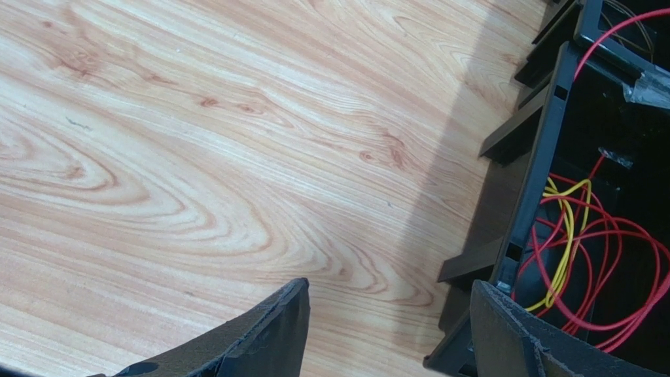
Is the black compartment tray @ (545, 137) beyond where the jaws end up after a 3.6 centimetres advance along their pointing direction?
Yes
Test item: indicate whether the black compartment tray @ (545, 137) is located left or right of the gripper. Tell me briefly.
To bring the tool in line with the black compartment tray @ (545, 137), nudge it right.
